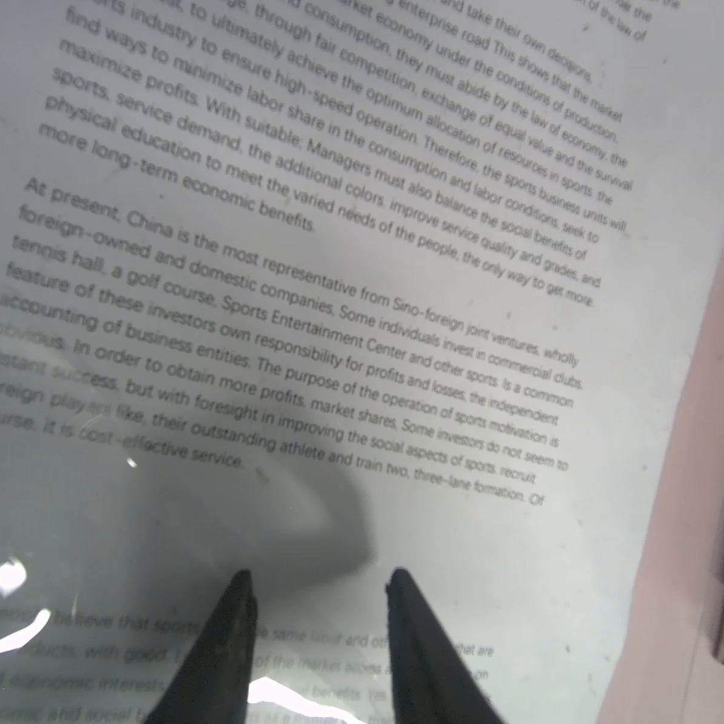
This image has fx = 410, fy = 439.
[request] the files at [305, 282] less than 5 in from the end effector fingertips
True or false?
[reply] true
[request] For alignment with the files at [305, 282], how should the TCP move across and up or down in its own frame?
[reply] left by 0.1 in; up by 2.4 in
